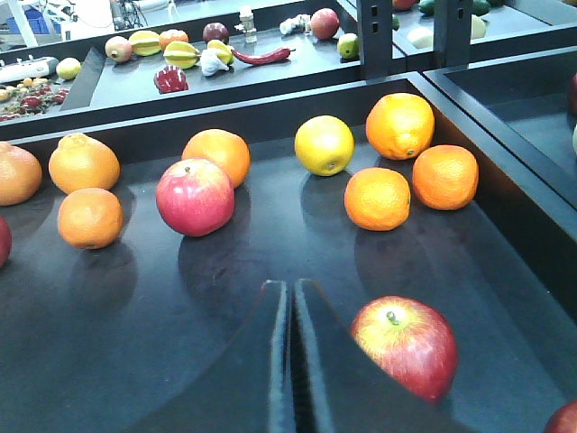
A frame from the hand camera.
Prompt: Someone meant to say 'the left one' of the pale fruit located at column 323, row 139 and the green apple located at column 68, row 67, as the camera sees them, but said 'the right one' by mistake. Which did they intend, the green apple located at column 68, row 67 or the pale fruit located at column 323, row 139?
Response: the green apple

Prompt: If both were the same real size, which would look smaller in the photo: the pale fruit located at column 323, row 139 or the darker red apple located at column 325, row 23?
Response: the darker red apple

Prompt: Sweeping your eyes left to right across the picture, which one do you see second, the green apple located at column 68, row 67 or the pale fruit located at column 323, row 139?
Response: the pale fruit

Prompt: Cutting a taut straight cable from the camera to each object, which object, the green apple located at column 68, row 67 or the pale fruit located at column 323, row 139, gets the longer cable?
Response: the green apple

